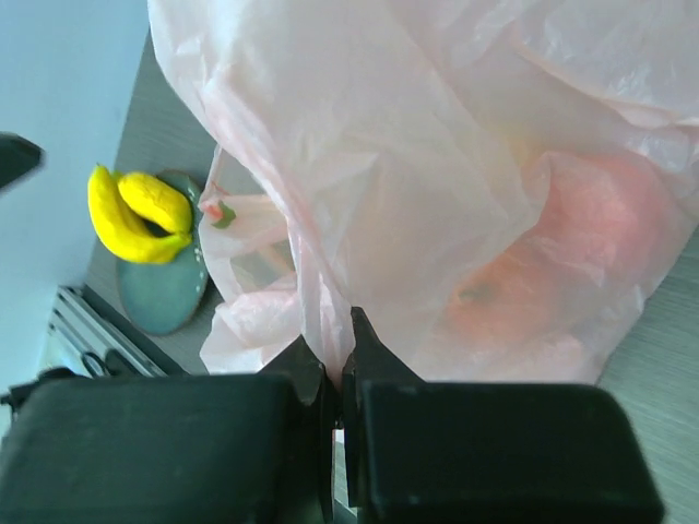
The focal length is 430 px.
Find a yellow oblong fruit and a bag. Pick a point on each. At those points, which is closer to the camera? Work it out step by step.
Yellow oblong fruit: pixel (156, 202), depth ~ 50.8 cm
Bag: pixel (518, 114), depth ~ 26.9 cm
Compare the depths: 26.9 < 50.8
Closer: bag
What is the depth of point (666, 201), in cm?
25.6
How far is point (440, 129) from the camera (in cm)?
23.5
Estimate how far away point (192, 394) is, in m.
0.034
